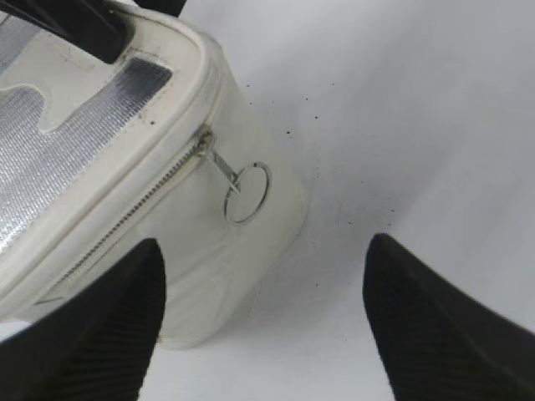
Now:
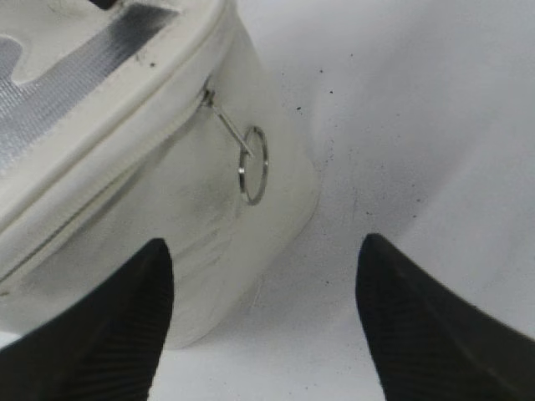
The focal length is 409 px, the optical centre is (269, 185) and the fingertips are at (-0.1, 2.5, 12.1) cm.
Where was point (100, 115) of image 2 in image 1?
[114, 165]
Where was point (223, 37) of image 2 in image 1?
[208, 96]
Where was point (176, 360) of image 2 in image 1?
[186, 358]
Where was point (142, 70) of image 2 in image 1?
[144, 127]
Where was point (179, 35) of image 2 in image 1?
[172, 97]
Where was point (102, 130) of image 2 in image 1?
[115, 178]
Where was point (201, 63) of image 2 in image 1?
[191, 120]
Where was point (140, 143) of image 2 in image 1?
[144, 187]
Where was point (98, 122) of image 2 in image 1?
[113, 171]
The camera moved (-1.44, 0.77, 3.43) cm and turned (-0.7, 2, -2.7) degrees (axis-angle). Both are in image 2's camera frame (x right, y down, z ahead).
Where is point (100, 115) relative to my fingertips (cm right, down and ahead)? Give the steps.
Match in image 1: (114, 165)
Lens distortion: small
Corrected for the turn = (114, 165) rotated by (0.7, -2, 2.7) degrees = (99, 152)
Shift in y = 152 - 115 = 37 px
Pixels from centre = 152 - 185 = -33 px
Depth = (focal length * move down - pixels from centre * move ahead) / shift = (409 * 0.77 - (-33) * 3.43) / 37 = (314.93 - (-113.19)) / 37 = 428.12 / 37 = 11.6 cm
Right of the camera = (x - centre x) * depth / focal length = (100 - 269) * 11.6 / 409 = -4.8 cm
Down from the camera = (y - centre y) * depth / focal length = (115 - 185) * 11.6 / 409 = -2.0 cm
From the fingertips = (right, down, depth) - fingertips = (-4.8, -2.0, 11.6) - (-0.1, 2.5, 12.1) = (-4.7, -4.5, -0.5) cm
Would closing now pinch that exact spot? no
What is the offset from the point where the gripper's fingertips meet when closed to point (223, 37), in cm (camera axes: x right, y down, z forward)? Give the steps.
Match in image 1: (208, 96)
Lens distortion: small
Corrected for the turn = (208, 96) rotated by (0.7, -2, 2.7) degrees = (198, 87)
Shift in y = 87 - 37 = 50 px
Pixels from centre = 87 - 185 = -98 px
Depth = (focal length * move down - pixels from centre * move ahead) / shift = (409 * 0.77 - (-98) * 3.43) / 50 = (314.93 - (-336.14)) / 50 = 651.07 / 50 = 13.0 cm
Right of the camera = (x - centre x) * depth / focal length = (223 - 269) * 13.0 / 409 = -1.5 cm
Down from the camera = (y - centre y) * depth / focal length = (37 - 185) * 13.0 / 409 = -4.7 cm
From the fingertips = (right, down, depth) - fingertips = (-1.5, -4.7, 13.0) - (-0.1, 2.5, 12.1) = (-1.4, -7.2, 0.9) cm
Would closing now pinch that exact spot? no
